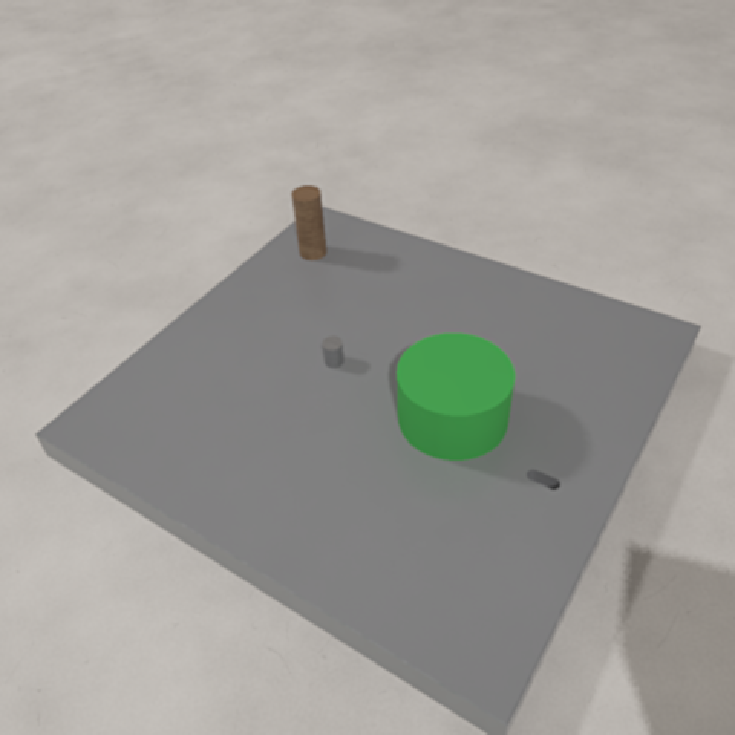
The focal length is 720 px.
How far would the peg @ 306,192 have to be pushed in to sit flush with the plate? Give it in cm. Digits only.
3

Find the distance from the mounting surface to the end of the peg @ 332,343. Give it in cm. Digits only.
1

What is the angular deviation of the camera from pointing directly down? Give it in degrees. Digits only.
45

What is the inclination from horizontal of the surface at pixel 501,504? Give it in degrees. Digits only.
0

